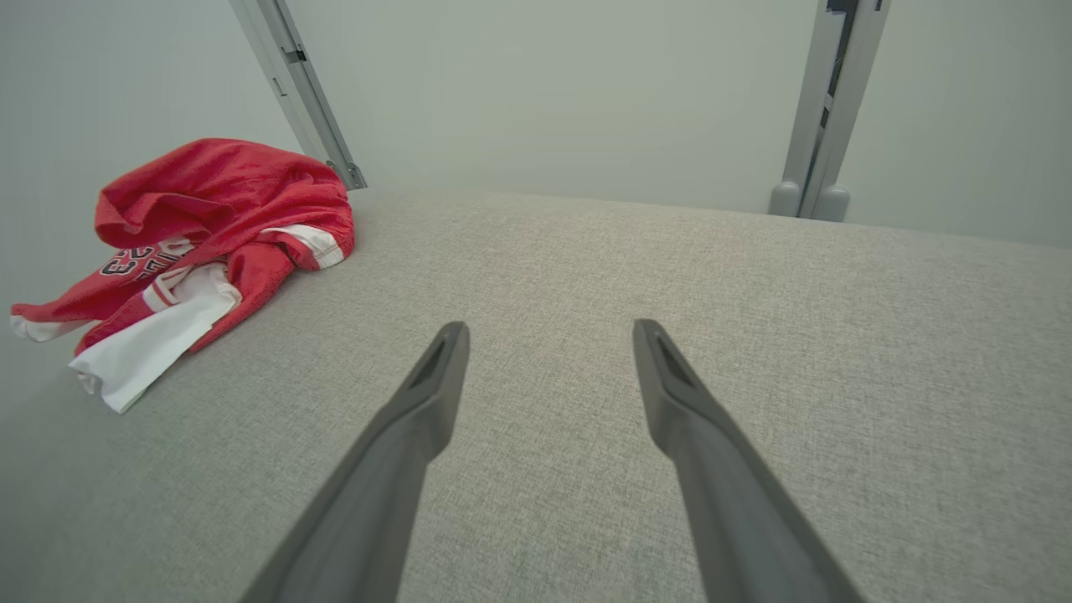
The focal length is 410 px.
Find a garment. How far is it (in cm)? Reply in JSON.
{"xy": [227, 184], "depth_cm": 34.4}
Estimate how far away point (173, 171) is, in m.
0.32
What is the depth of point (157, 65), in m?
0.67
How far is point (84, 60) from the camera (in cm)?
58.1
